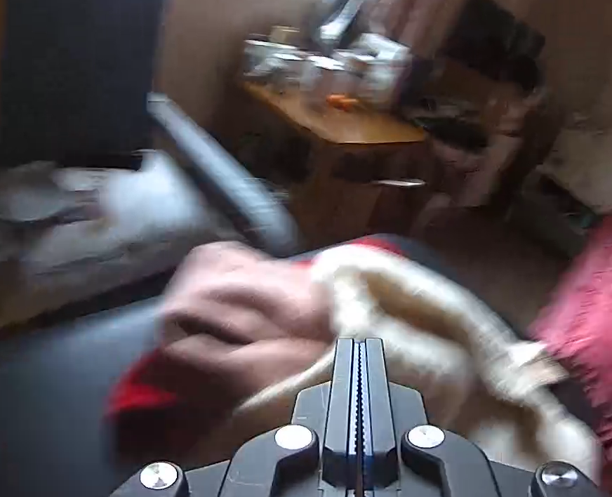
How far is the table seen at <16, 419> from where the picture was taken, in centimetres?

34.7

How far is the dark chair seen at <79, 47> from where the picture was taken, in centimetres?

76.0

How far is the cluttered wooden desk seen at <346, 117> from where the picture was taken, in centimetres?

128.6

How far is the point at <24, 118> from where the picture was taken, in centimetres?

72.8

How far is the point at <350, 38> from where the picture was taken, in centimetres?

146.7

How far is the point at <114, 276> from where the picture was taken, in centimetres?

71.5

